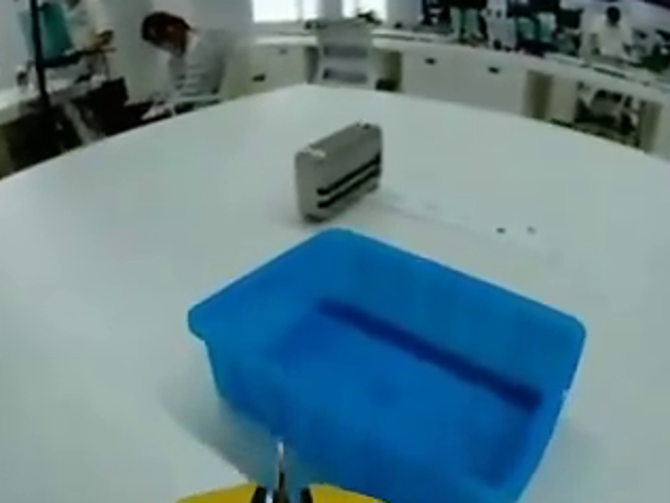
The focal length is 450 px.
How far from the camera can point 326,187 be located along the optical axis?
1.278 feet

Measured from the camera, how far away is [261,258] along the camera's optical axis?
350mm

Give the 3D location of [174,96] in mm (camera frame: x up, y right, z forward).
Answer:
(802, -797, 2071)

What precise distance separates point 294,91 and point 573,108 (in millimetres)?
3828

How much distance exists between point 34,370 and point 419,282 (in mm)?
245

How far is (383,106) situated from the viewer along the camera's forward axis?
0.866 meters

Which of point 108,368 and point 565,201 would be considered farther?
point 565,201

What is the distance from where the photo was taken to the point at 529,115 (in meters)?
2.479

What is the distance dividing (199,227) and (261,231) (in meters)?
0.059

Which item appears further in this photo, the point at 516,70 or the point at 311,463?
the point at 516,70

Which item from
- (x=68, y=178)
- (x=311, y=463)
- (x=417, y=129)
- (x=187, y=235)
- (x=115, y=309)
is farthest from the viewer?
(x=417, y=129)

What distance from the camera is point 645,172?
60.1 cm

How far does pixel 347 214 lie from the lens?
42.2 cm

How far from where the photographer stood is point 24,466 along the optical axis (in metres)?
0.168

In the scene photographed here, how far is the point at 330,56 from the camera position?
2.873 m

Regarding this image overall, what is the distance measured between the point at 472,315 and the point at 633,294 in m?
0.189

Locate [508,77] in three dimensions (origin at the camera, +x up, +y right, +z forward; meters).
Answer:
(0.979, 0.998, 2.257)

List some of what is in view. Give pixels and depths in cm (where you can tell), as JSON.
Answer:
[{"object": "tweezers", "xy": [277, 476]}, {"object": "container", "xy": [389, 364], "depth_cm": 24.8}]
